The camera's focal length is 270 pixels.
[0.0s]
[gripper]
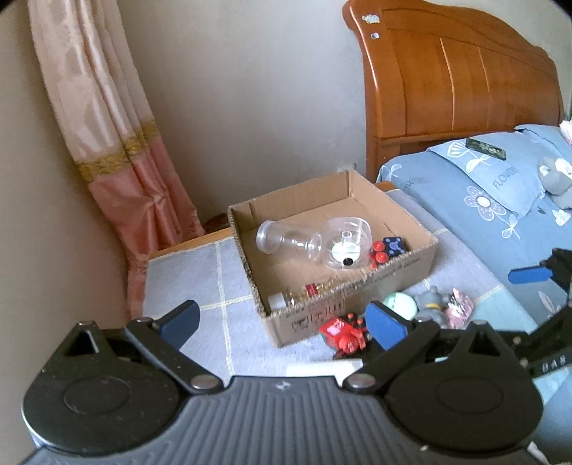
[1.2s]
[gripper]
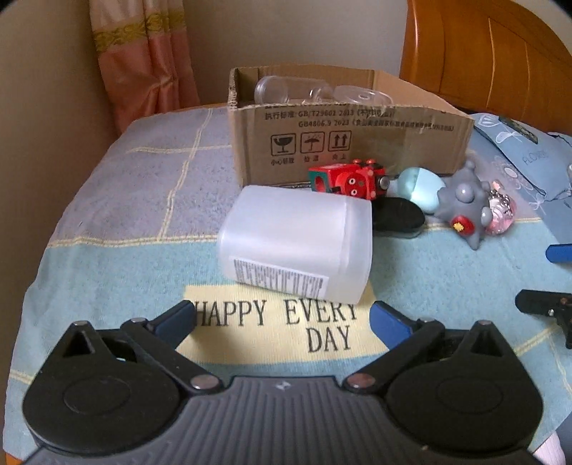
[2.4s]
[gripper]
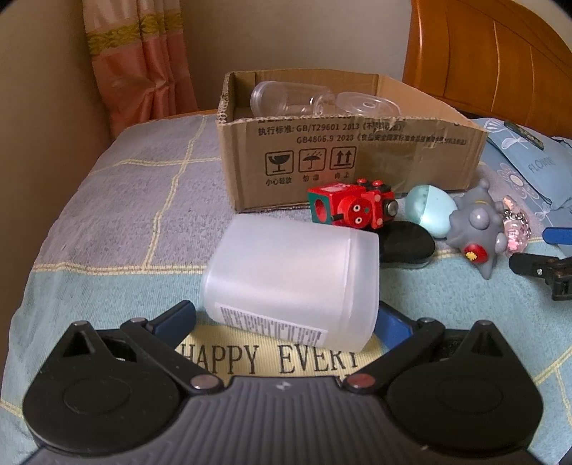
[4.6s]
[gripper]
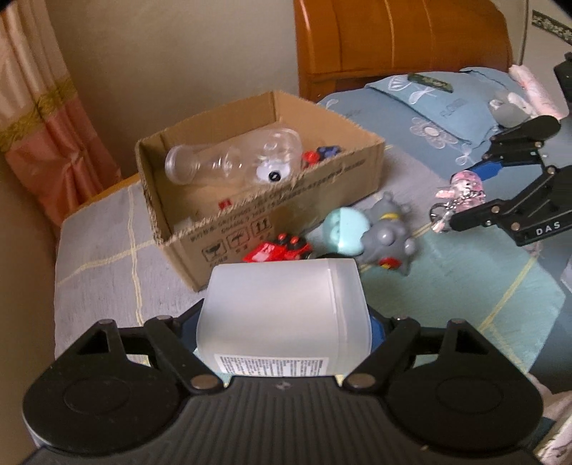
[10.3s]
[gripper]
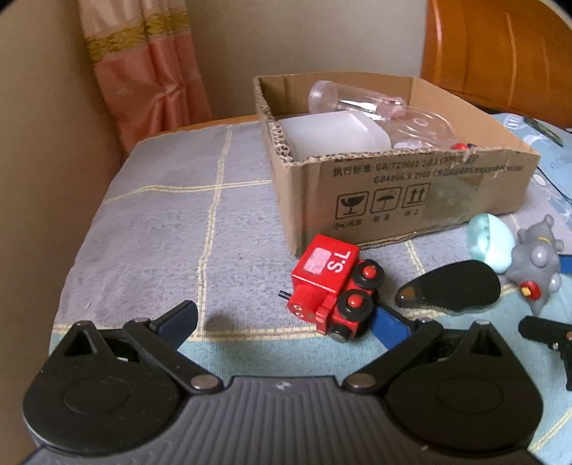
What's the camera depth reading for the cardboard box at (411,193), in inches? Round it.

6 in

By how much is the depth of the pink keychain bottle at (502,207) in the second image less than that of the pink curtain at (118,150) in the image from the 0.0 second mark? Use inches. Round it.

12 in

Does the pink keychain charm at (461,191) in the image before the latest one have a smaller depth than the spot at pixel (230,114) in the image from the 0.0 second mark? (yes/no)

yes

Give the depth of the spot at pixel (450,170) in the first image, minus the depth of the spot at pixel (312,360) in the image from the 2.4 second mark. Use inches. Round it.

25 in

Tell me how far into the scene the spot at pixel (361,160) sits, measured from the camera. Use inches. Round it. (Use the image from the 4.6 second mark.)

10 in

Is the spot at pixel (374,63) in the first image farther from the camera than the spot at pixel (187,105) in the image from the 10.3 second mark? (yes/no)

yes

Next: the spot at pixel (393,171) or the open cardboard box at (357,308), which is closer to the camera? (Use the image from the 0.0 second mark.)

the open cardboard box at (357,308)

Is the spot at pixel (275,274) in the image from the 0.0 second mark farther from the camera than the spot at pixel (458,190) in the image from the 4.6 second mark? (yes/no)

yes

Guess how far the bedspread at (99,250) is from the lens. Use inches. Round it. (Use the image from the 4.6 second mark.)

12 in

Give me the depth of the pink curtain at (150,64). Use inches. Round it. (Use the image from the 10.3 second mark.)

16 in

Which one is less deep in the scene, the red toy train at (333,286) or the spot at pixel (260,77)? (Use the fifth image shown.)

the red toy train at (333,286)

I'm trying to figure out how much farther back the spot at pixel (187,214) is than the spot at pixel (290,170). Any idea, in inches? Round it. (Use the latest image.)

4 in

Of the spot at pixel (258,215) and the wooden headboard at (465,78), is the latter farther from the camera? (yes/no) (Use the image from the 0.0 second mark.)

yes

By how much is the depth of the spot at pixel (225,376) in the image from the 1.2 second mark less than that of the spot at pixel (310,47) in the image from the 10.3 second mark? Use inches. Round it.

22 in

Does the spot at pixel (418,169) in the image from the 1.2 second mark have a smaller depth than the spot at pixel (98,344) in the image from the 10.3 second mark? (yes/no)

no

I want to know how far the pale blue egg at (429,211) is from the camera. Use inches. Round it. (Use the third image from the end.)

7 in

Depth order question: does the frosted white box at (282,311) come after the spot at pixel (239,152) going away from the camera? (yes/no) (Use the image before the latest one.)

no

